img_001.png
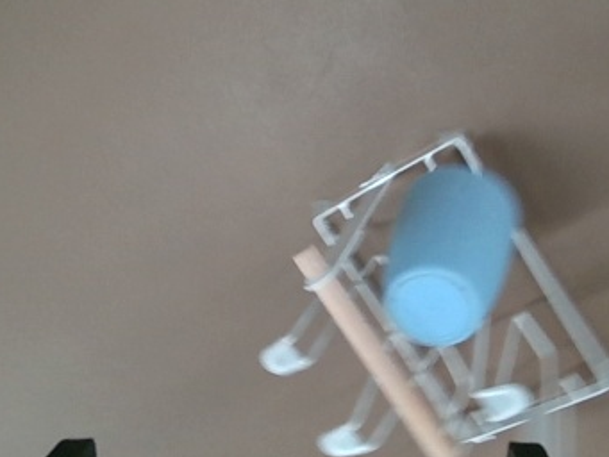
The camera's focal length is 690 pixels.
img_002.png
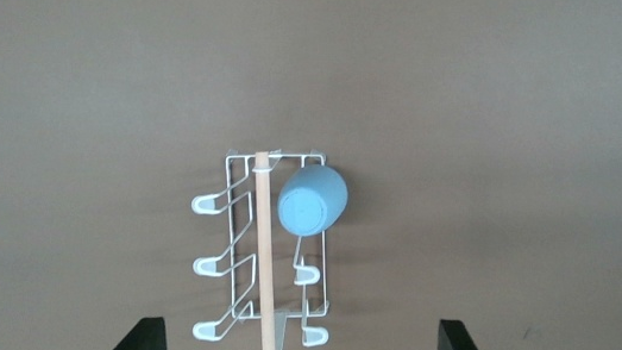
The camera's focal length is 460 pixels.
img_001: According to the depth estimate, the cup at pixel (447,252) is 36.7 centimetres from the camera.
